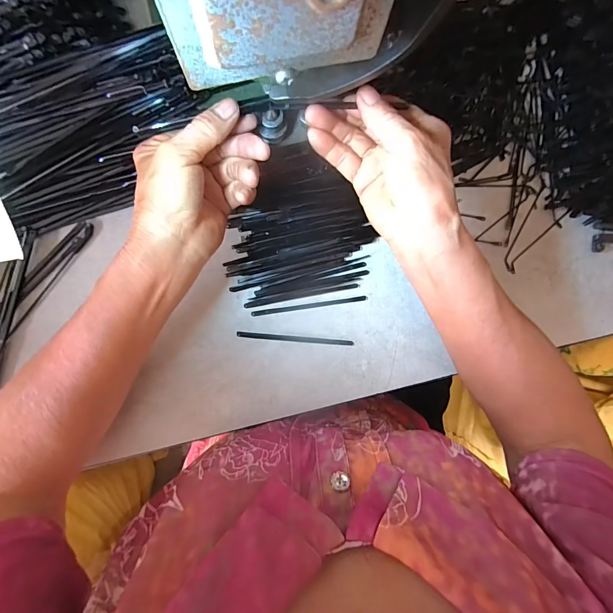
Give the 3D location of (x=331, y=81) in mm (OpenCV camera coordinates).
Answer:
(16, -142, 227)

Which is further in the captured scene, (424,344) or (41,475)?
(424,344)

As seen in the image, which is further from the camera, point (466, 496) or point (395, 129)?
point (395, 129)

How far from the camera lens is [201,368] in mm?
311

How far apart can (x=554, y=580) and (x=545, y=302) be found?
0.226 metres

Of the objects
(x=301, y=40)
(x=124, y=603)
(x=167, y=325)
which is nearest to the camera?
(x=301, y=40)

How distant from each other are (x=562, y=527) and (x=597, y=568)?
0.026m

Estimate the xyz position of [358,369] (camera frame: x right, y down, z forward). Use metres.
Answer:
(0.046, 0.056, 0.319)

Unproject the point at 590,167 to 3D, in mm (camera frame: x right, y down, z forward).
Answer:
(255, -125, 324)

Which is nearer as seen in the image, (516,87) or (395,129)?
(395,129)

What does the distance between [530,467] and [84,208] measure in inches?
16.09

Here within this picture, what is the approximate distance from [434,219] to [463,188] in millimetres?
125

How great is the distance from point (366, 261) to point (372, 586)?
0.231m

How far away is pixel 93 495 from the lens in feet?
2.784

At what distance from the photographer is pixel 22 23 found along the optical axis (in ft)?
0.858

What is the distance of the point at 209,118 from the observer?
0.755 feet

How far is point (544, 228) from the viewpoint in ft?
1.092

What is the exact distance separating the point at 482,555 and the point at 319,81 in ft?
0.927

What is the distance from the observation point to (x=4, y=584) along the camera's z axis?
0.603ft

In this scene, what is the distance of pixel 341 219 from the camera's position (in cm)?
30.9

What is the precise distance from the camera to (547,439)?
0.263 m

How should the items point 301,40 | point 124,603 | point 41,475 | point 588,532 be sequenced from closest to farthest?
point 301,40 → point 124,603 → point 588,532 → point 41,475

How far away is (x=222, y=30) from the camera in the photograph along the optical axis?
0.439ft
